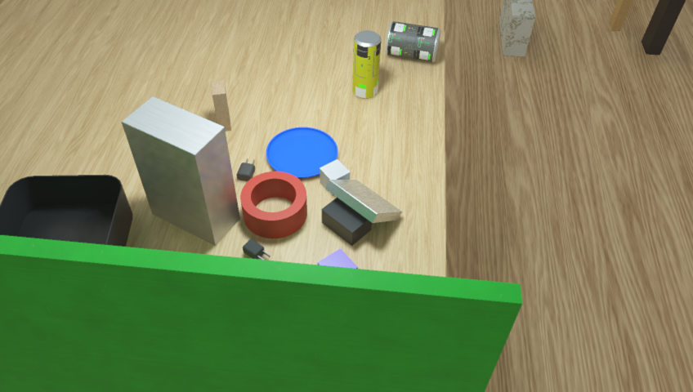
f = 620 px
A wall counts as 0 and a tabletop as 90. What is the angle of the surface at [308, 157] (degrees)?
90°
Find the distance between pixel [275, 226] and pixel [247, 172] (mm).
148 millimetres
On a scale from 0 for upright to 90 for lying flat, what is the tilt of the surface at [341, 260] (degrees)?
90°
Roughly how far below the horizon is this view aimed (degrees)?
48°
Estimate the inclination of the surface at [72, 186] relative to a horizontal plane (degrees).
90°
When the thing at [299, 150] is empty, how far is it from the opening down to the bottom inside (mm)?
8 millimetres
